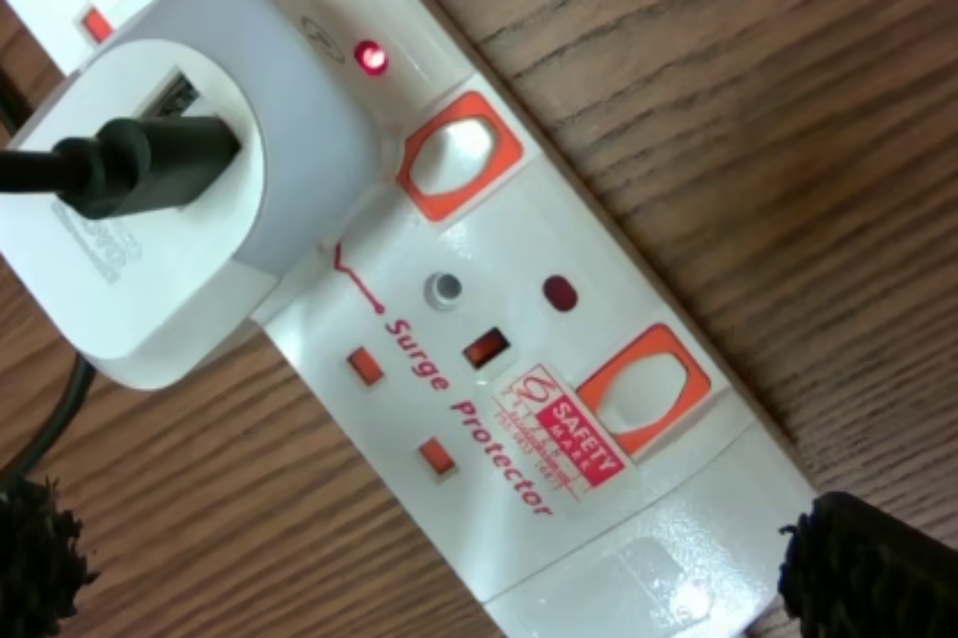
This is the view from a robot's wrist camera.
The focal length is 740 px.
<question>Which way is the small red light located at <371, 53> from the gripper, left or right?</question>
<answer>Left.</answer>
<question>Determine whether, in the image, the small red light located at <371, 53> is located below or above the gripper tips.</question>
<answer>Above.</answer>
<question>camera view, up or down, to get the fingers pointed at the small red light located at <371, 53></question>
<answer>Up.</answer>
